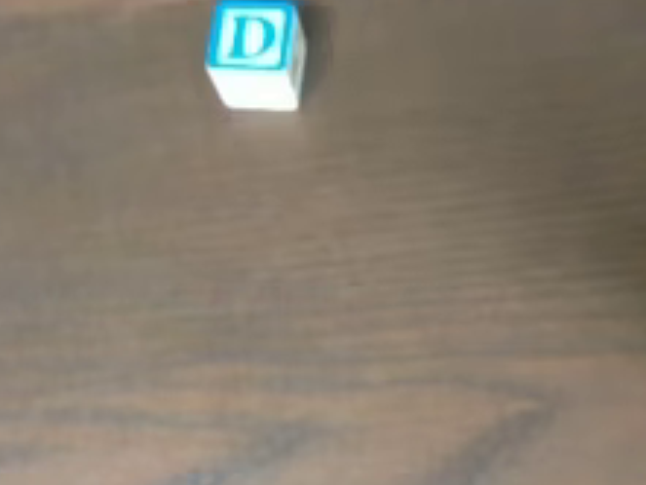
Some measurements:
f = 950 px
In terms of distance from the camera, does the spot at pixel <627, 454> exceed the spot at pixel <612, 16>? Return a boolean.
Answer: false
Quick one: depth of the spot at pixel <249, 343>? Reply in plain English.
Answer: Somewhere near 34.4 centimetres.
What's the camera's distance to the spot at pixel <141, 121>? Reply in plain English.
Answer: About 37.9 centimetres.
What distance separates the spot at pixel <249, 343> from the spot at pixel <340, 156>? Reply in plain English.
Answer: Around 7.9 centimetres, point to point.
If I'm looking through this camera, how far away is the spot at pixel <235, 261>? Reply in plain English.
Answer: The spot at pixel <235, 261> sits about 35.5 centimetres away.
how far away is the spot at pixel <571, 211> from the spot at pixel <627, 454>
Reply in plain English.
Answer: It comes to 8.8 centimetres.
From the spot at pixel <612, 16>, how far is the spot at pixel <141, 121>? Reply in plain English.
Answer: The distance is about 18.9 centimetres.
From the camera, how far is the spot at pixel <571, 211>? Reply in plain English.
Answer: Close to 34.3 centimetres.
